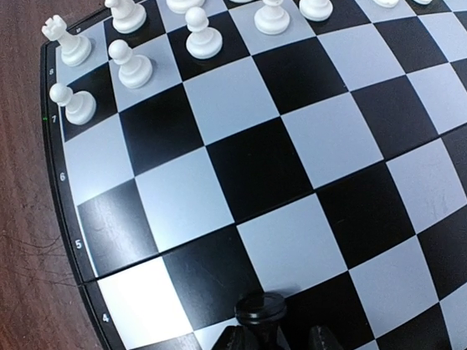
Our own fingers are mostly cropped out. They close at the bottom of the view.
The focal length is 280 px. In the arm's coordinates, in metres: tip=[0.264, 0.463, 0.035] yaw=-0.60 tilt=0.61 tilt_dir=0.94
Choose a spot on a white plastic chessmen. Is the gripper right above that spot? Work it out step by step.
White plastic chessmen: at (80, 103)
Going straight down, the gripper lands at: (276, 341)
Error right in the picture: about -0.085 m
Error up in the picture: about 0.094 m
Picture right, in the arm's axes = (cos(yaw), sin(yaw)) = (cos(-0.60), sin(-0.60)) = (0.825, -0.565)
Picture up, in the arm's axes = (-sin(yaw), cos(yaw)) = (0.565, 0.825)
Move = error right * picture right + error up * picture up = -0.085 * (0.825, -0.565) + 0.094 * (0.565, 0.825) = (-0.017, 0.126) m
New position = tip + move = (0.264, 0.463) + (-0.017, 0.126) = (0.247, 0.589) m
Distance to move = sqrt((-0.017)^2 + 0.126^2) = 0.127 m
Lined up (within 0.02 m)? 0.127 >= 0.02, so no
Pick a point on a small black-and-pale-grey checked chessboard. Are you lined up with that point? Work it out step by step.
Small black-and-pale-grey checked chessboard: at (339, 164)
Going straight down, the gripper lands at: (276, 341)
Error right in the picture: about 0.024 m
Error up in the picture: about 0.065 m
Picture right, in the arm's axes = (cos(yaw), sin(yaw)) = (cos(-0.60), sin(-0.60)) = (0.825, -0.565)
Picture up, in the arm's axes = (-sin(yaw), cos(yaw)) = (0.565, 0.825)
Move = error right * picture right + error up * picture up = 0.024 * (0.825, -0.565) + 0.065 * (0.565, 0.825) = (0.057, 0.040) m
New position = tip + move = (0.264, 0.463) + (0.057, 0.040) = (0.321, 0.503) m
Distance to move = sqrt(0.057^2 + 0.040^2) = 0.070 m
Lined up (within 0.02 m)? 0.070 >= 0.02, so no
